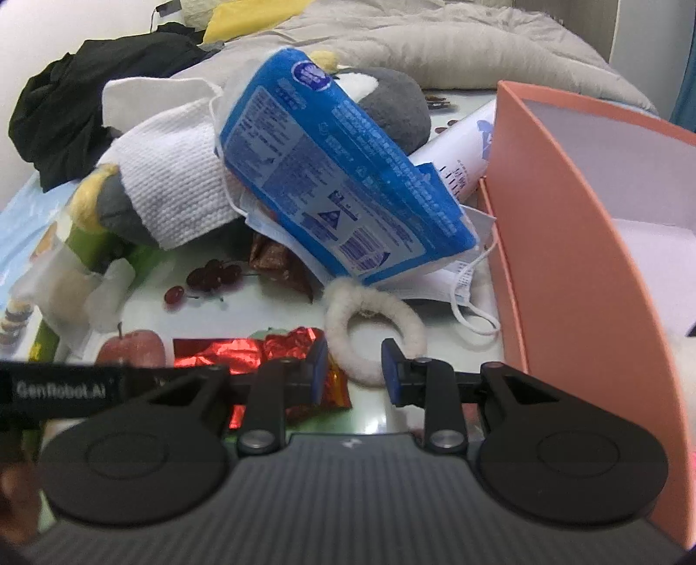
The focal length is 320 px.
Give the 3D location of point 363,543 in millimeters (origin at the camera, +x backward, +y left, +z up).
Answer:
(-33, -1, -38)

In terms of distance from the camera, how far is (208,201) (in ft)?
0.661

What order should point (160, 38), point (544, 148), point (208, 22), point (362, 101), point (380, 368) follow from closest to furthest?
point (544, 148), point (380, 368), point (362, 101), point (160, 38), point (208, 22)

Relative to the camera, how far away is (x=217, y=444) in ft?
0.168

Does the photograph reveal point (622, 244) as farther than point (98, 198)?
No

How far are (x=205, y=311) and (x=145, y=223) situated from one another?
0.265 ft

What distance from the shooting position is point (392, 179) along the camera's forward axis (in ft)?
0.482

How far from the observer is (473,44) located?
15.90 inches

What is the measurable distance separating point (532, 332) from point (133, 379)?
17.9 centimetres

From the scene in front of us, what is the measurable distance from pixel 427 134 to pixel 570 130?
0.124 metres

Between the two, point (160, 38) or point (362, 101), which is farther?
point (160, 38)

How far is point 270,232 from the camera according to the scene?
188 millimetres

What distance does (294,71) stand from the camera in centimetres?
13.1

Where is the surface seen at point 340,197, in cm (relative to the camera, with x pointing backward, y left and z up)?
(-17.2, 0.8, 3.8)

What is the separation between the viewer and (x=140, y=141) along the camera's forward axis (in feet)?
0.619

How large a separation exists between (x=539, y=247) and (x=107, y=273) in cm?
32.3

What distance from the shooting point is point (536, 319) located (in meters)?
0.144

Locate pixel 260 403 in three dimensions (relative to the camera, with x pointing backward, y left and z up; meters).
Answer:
(-0.070, 0.022, -0.032)

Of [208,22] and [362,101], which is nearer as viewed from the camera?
[362,101]

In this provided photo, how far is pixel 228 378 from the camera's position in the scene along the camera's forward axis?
8.5 centimetres

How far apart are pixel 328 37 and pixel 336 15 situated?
26.6cm

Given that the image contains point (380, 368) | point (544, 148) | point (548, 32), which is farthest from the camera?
point (548, 32)

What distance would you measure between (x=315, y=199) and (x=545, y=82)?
526 mm
